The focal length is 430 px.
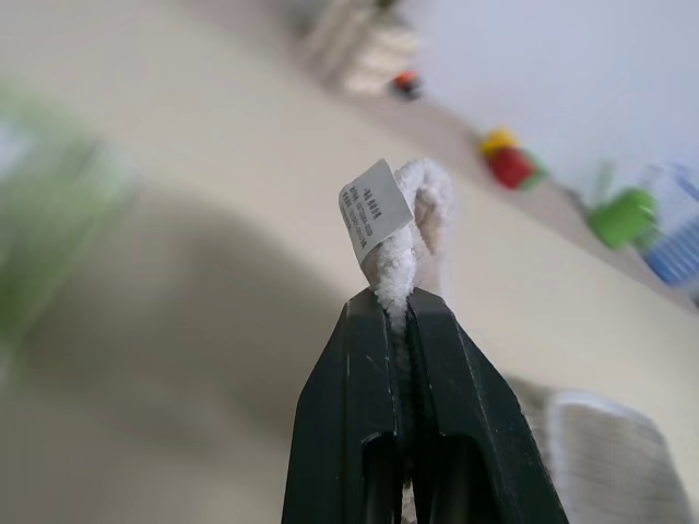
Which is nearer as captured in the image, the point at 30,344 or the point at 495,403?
the point at 495,403

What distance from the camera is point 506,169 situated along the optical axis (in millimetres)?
547

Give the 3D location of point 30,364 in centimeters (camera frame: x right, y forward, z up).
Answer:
(-10.0, 13.4, -3.1)

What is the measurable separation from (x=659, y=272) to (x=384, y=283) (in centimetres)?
86.6

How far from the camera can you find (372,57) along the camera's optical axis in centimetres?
41.7

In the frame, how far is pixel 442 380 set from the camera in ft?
0.212

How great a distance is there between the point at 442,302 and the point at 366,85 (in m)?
0.419

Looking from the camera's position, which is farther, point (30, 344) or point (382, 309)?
point (30, 344)

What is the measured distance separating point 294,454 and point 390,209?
0.177 ft

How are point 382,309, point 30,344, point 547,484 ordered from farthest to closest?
point 30,344 > point 382,309 > point 547,484

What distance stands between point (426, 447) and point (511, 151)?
55.2 centimetres

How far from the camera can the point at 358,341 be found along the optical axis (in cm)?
7.1

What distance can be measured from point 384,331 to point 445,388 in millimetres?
15

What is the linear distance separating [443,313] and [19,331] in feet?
0.445

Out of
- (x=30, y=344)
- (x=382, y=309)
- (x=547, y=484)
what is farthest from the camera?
(x=30, y=344)

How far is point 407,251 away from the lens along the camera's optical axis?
89mm

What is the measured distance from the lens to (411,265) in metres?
0.087

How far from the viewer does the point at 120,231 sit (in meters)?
0.182

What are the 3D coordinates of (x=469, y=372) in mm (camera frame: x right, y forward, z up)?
(19, 66, -17)

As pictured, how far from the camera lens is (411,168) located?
0.347 feet

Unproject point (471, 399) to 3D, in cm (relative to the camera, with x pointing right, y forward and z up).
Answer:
(1.8, 6.2, -2.0)

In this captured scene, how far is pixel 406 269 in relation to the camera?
0.282 ft

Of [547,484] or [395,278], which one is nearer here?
[547,484]
